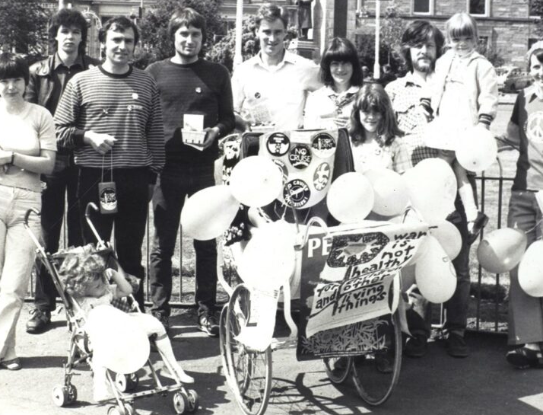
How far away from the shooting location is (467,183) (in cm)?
594

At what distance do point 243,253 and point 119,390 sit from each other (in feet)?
3.36

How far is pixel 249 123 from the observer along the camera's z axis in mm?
6441

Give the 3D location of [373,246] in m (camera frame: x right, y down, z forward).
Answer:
(0.50, 0.19, 4.53)

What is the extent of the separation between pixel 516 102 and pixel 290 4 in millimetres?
50497

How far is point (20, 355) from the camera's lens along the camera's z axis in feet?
19.8

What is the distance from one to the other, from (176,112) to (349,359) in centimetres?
216

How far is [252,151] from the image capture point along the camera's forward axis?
5.29 metres

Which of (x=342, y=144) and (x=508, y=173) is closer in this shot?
(x=342, y=144)

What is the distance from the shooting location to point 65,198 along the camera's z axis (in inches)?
300

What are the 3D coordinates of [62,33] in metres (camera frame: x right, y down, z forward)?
(-1.50, -1.25, 6.60)

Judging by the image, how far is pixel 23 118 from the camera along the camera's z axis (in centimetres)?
580

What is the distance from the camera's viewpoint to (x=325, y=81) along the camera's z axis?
20.0ft

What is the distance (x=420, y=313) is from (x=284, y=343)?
1.58 m

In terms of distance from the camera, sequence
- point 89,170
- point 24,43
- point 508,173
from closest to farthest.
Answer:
1. point 89,170
2. point 508,173
3. point 24,43

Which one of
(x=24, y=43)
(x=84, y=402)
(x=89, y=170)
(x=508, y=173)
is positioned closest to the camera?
(x=84, y=402)

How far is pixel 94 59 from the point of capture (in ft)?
23.6

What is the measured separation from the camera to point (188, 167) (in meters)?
6.38

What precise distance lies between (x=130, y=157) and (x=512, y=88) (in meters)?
2.63

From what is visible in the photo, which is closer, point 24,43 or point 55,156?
point 55,156

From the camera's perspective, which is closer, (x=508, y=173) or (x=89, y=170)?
(x=89, y=170)

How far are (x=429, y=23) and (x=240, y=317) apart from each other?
7.93 ft

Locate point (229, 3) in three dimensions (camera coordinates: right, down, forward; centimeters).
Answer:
(-256, -1235, 5575)
